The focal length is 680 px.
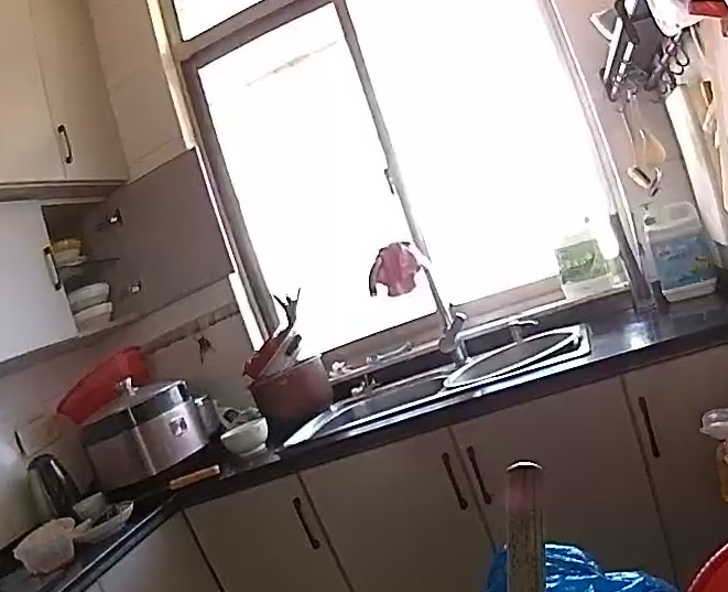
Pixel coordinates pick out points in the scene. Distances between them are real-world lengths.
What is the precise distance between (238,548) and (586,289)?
1.157 metres

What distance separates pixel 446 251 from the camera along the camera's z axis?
6.578 feet

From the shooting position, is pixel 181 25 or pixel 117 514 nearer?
pixel 117 514

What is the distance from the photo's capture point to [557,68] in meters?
1.860

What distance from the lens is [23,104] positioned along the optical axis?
177.7cm

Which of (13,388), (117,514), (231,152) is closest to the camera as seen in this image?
(117,514)

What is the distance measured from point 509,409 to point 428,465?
215mm

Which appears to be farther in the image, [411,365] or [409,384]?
[411,365]

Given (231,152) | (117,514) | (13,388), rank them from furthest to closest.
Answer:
(231,152), (13,388), (117,514)

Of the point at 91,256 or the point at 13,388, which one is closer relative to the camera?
the point at 13,388

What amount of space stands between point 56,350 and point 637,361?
1606mm

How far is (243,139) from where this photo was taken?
219.0 cm

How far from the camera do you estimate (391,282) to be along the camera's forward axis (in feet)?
5.718

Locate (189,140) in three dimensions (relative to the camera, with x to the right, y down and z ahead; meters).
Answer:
(-0.578, -0.523, 2.142)

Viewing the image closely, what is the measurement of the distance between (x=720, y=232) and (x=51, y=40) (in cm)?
204.6

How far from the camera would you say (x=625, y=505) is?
128.7cm

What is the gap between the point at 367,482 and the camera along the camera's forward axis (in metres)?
1.454

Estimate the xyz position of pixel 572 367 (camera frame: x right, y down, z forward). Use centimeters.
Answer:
(41.5, 13.9, 130.6)

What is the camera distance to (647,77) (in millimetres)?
1506

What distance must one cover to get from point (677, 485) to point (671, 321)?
0.371m

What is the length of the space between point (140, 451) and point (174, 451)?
0.296ft

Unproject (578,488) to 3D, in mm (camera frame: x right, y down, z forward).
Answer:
(445, 397, 1316)

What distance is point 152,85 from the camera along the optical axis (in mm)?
2148
